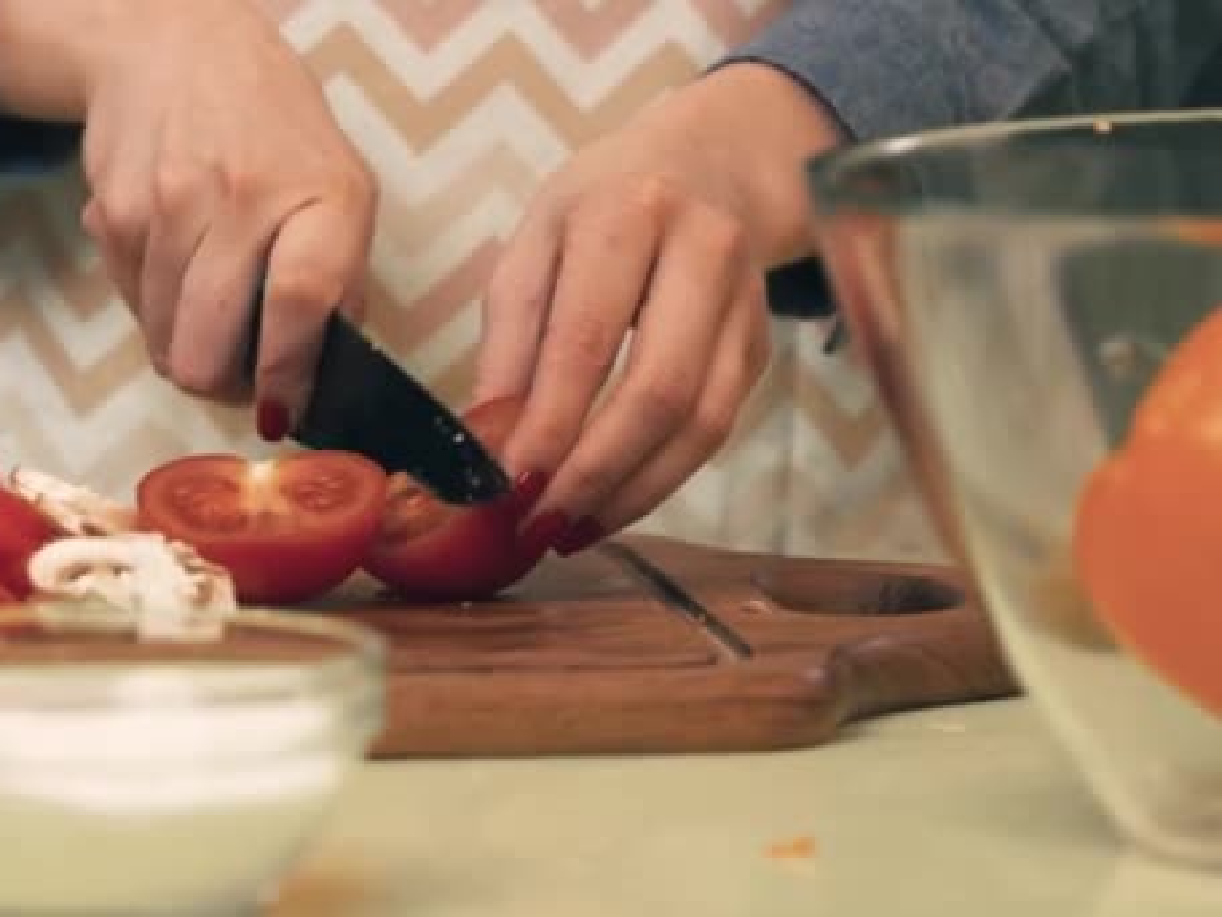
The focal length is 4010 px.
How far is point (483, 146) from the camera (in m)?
1.343
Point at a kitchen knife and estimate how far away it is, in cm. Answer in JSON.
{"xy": [389, 419], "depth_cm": 116.2}
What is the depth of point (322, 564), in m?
1.117
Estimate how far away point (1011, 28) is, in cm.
130.3
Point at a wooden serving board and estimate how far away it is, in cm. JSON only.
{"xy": [644, 655], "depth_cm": 103.4}
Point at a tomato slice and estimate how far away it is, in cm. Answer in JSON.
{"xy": [269, 518], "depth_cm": 112.9}
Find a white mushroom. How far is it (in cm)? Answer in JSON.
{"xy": [140, 583], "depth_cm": 101.7}
